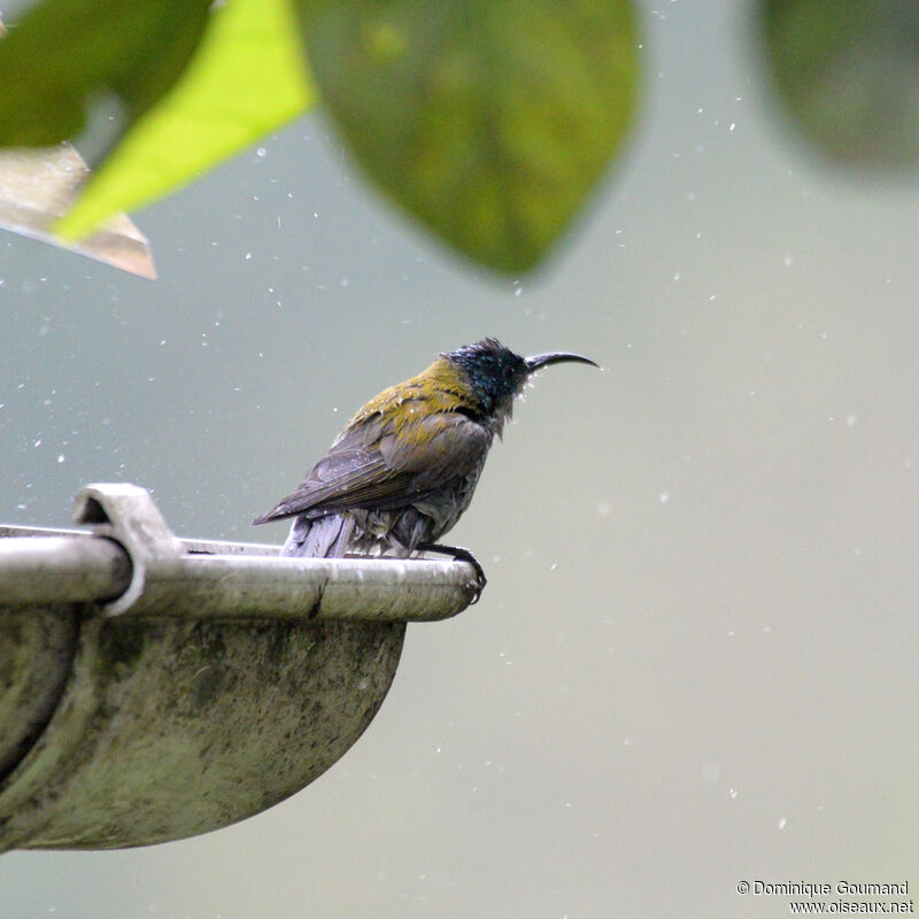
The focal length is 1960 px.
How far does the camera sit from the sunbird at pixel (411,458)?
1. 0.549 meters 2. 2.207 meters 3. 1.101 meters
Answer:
1
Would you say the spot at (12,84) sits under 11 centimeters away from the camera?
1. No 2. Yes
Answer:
1
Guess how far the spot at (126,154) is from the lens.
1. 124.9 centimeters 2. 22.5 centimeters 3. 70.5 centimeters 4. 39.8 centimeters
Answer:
2
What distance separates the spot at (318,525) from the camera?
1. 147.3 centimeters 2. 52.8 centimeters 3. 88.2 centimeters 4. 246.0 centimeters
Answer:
2
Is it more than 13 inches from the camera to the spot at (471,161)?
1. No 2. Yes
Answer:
1
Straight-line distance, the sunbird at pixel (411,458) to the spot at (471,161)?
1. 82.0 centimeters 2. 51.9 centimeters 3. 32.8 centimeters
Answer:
3
